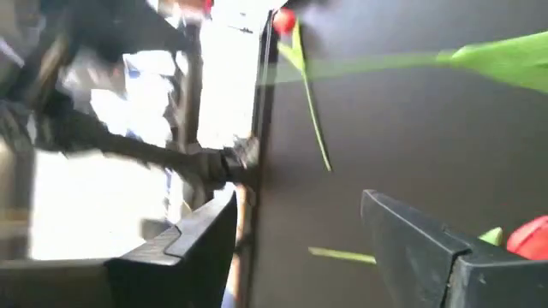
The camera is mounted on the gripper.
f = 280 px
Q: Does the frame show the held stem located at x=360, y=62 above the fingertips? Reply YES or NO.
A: YES.
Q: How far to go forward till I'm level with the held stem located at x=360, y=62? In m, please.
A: The held stem located at x=360, y=62 is 0.29 m ahead.
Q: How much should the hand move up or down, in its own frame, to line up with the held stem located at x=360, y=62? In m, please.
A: Shift 0.04 m up.
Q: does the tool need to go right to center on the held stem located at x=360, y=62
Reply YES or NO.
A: YES
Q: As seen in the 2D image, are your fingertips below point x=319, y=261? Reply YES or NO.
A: NO.
